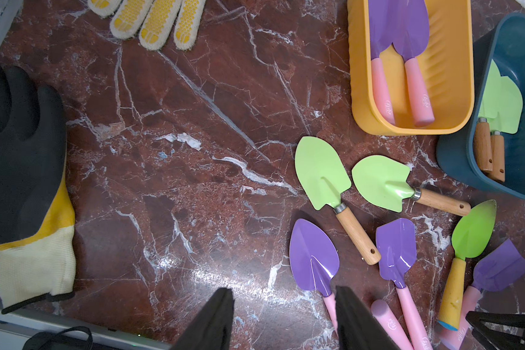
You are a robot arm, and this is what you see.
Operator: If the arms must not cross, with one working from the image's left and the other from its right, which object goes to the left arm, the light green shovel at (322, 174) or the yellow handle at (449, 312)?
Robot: The light green shovel.
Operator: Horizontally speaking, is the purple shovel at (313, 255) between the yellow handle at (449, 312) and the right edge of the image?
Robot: No.
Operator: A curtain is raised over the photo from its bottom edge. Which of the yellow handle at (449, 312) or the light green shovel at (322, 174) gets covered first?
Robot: The yellow handle.
